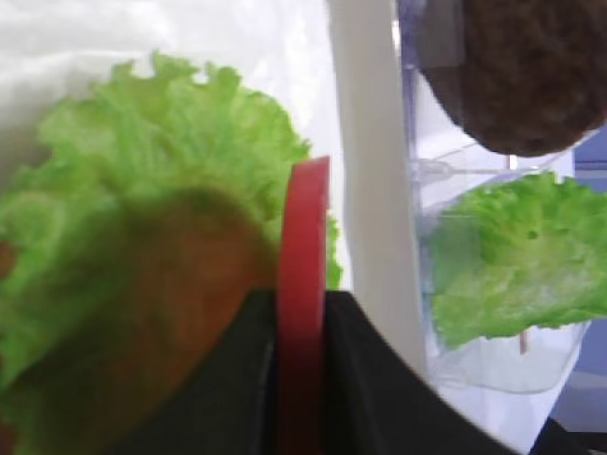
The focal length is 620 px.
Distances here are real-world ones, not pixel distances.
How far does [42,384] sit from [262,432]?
5.8 cm

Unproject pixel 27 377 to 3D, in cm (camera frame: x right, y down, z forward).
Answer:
(-5.0, 2.7, 11.6)

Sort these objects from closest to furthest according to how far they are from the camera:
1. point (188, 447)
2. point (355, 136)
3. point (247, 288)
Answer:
point (188, 447) → point (247, 288) → point (355, 136)

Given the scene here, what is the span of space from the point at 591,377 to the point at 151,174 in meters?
1.122

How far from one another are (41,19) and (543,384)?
26.0 centimetres

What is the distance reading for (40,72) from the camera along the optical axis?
5.34 inches

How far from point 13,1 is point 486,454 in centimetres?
12.4

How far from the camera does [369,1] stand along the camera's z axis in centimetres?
22.5

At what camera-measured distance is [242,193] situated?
6.45 inches

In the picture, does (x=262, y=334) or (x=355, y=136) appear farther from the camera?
(x=355, y=136)

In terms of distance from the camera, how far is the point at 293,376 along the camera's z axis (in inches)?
3.96

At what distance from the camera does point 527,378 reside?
309 millimetres

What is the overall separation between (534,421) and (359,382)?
1.484 feet

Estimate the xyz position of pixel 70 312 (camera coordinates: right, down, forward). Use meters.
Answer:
(-0.045, 0.016, 0.123)

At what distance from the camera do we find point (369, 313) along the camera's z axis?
0.253 meters

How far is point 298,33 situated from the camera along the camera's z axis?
212mm

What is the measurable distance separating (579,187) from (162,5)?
0.193 metres

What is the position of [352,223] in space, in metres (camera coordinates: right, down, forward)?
(0.019, -0.002, 0.244)

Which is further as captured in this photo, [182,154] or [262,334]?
[182,154]

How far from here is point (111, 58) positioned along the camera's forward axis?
5.91 inches

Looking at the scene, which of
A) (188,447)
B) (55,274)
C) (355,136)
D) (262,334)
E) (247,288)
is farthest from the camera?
(355,136)

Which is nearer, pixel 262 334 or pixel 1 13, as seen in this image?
pixel 262 334

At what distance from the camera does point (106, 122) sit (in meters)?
0.125
